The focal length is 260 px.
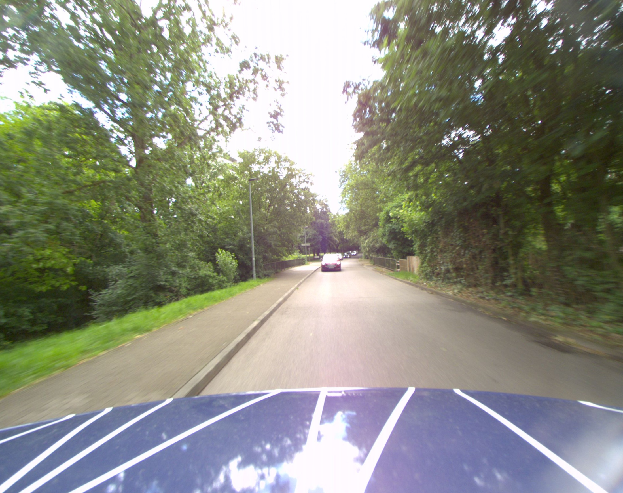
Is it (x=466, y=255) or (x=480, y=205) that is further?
(x=466, y=255)

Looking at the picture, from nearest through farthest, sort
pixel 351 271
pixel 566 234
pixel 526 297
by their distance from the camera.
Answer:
pixel 566 234 < pixel 526 297 < pixel 351 271

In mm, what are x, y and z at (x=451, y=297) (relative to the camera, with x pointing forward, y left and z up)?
(8435, -4764, -1723)

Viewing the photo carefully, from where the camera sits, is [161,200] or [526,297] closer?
[526,297]

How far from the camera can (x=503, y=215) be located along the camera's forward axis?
7707mm

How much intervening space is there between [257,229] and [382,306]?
506 inches

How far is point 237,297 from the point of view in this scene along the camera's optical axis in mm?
10121

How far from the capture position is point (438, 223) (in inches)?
425

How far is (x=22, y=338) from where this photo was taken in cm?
1437

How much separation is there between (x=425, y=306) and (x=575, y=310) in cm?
343

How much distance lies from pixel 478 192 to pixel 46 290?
2165 cm

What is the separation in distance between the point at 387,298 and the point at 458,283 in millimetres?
2601

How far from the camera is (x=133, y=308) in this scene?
37.2 feet

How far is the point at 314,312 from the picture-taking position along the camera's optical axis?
7651mm

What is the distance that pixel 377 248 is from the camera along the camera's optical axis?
30.7 m

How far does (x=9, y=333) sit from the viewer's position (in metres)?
13.9

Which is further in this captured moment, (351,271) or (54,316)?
(351,271)

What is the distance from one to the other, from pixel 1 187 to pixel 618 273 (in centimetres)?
2228

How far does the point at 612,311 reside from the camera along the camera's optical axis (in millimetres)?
3970

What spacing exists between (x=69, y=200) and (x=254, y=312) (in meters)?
9.63

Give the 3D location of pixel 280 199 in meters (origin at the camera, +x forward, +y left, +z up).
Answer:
(20.11, 2.36, 3.58)

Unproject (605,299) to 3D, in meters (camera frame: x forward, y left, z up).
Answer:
(4.63, -5.66, -1.01)

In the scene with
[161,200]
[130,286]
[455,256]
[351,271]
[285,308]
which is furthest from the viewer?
[351,271]
